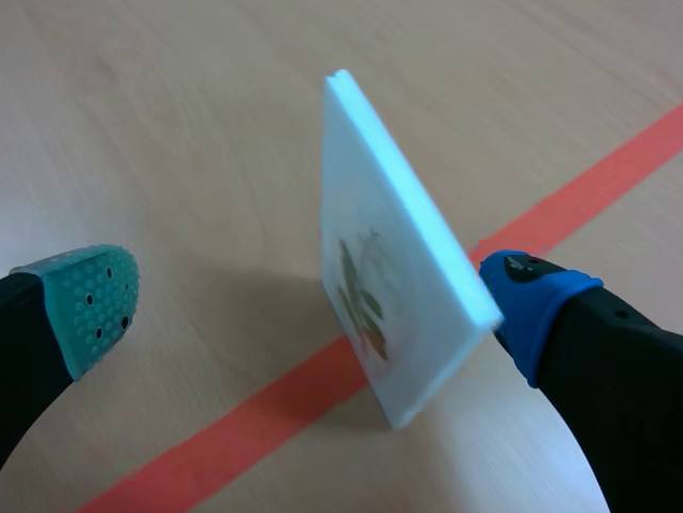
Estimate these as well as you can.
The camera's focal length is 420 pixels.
* **farthest of the point at (471, 230) and the point at (95, 122):** the point at (95, 122)
* **front-most of the point at (317, 27), the point at (498, 447):** the point at (498, 447)
* **the point at (471, 230) / the point at (317, 27) distance:** 17.0 centimetres
* **the point at (194, 77) z-depth:** 24.3 centimetres
